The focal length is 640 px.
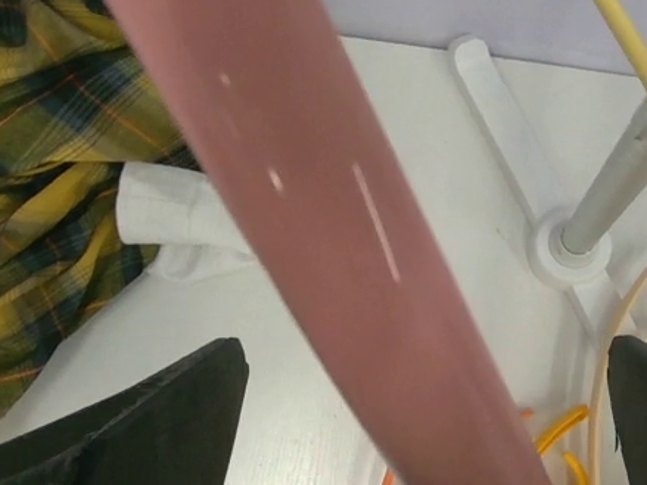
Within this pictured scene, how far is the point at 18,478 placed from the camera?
0.254 ft

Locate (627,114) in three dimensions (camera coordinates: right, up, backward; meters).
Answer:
(0.242, 0.104, -0.480)

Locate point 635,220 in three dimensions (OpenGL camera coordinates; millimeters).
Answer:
(239, 18, -458)

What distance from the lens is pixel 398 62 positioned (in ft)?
1.72

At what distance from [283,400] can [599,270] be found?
24.7 cm

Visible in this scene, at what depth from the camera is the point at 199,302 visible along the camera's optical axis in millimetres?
503

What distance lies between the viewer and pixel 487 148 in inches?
19.43

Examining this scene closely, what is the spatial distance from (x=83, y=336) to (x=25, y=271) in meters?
0.06

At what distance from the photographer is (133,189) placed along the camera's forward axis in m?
0.46

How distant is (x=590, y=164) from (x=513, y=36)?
117 millimetres

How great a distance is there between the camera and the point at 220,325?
49.5 cm

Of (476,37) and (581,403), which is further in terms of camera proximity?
(476,37)

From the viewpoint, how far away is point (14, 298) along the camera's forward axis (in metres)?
0.47

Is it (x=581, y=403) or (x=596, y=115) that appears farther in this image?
(x=596, y=115)

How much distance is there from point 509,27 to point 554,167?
11.3cm

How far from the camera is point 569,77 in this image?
496 millimetres

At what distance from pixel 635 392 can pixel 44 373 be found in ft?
1.57

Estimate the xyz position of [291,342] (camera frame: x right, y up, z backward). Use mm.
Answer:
(-22, -75, -482)

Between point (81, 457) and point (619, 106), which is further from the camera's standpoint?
point (619, 106)

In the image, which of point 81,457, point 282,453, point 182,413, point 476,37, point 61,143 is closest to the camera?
point 81,457

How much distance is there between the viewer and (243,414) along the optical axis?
47.5 centimetres

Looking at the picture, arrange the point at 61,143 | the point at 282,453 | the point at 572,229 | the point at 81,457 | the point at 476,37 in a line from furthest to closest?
1. the point at 476,37
2. the point at 282,453
3. the point at 61,143
4. the point at 572,229
5. the point at 81,457

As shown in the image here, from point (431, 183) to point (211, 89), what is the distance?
0.42 metres
